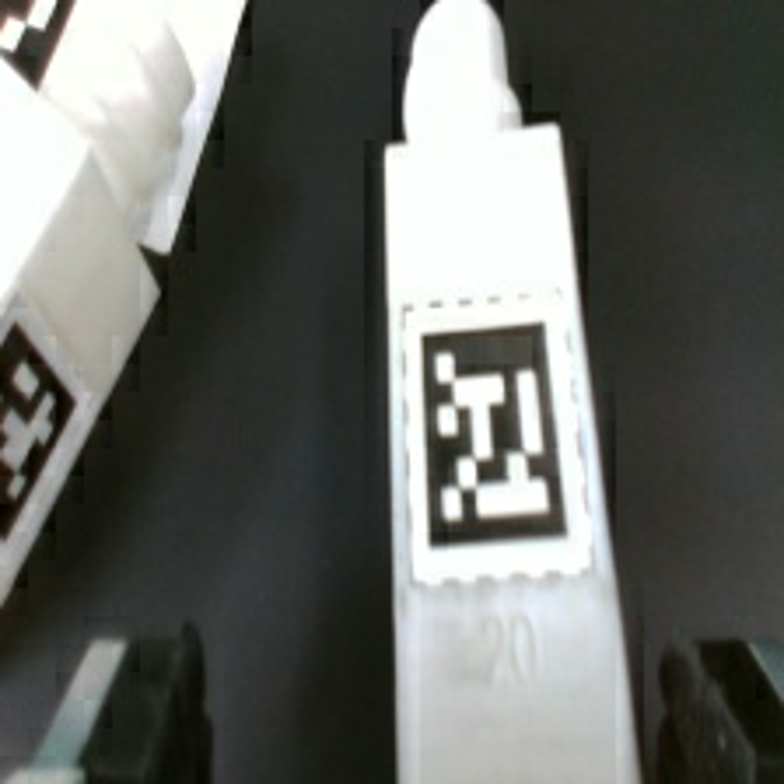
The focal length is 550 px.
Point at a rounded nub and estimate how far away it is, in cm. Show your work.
Position in the image: (460, 82)
Edge pixels: (411, 72), (505, 64)
Size in pixels = √((505 - 411)² + (72 - 64)²) = 94 px
True size ≈ 1.9 cm
Distance = focal length · true size / size in pixels = 550 · 1.9 / 94 = 11.1 cm
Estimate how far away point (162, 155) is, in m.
0.123
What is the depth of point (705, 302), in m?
0.119
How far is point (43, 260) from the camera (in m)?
0.097
